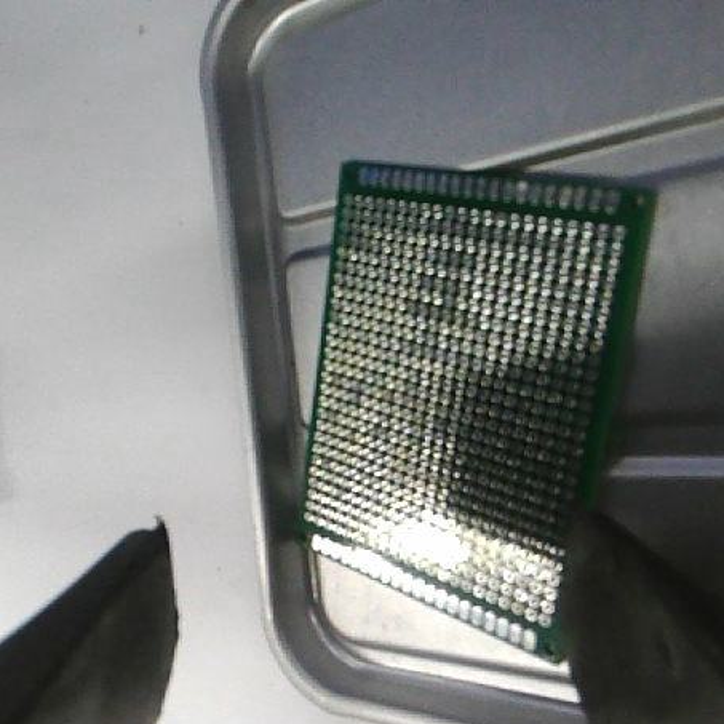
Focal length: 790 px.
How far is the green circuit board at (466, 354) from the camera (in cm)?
14.4
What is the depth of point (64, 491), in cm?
22.5
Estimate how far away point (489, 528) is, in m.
0.138
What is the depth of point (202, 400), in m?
0.187
